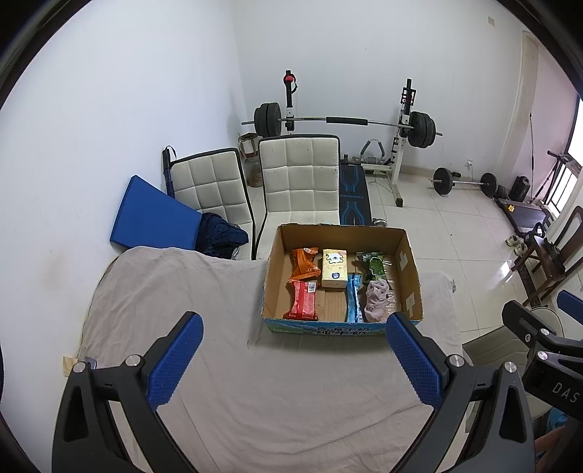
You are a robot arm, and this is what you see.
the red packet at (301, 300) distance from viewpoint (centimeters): 50.7
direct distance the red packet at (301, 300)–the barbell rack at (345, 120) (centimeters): 162.1
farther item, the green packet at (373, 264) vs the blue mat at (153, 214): blue mat
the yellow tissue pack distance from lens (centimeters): 55.5
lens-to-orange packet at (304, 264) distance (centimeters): 56.6
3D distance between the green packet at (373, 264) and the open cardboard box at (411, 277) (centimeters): 11.0
